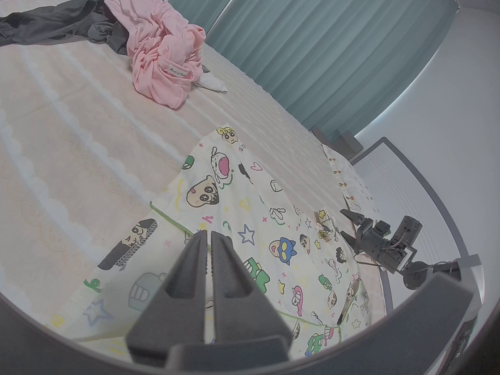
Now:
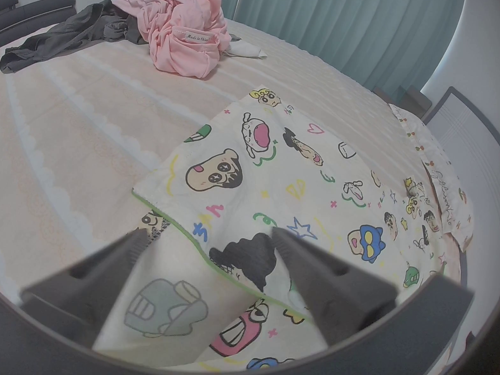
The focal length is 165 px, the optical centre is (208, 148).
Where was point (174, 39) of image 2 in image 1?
[158, 68]
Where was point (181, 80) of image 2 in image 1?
[156, 107]
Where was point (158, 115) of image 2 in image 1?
[138, 141]
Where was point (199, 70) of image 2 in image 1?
[173, 101]
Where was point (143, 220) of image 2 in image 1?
[133, 230]
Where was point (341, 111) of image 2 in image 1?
[279, 149]
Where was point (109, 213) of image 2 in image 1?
[104, 224]
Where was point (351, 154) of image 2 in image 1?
[279, 189]
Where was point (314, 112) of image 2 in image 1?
[256, 151]
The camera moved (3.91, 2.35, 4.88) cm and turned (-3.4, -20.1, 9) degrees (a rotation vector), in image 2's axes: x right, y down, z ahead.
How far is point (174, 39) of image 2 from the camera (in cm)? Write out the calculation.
In image 1: (158, 68)
Lens distortion: too large to triangulate
Depth by eye ≈ 23.3 cm
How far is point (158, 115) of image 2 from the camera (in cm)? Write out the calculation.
In image 1: (138, 141)
Lens distortion: small
Without the rotation = (138, 141) rotated by (3.4, 20.1, -9) degrees = (198, 138)
Disparity in x = 198 - 158 = 40 px
Pixels from centre = 198 - 208 = -10 px
Depth = (focal length * move right - pixels from centre * move ahead) / disparity = (165 * 3.91 - (-10) * 4.88) / 40 = (645.15 - (-48.8)) / 40 = 693.95 / 40 = 17.3 cm
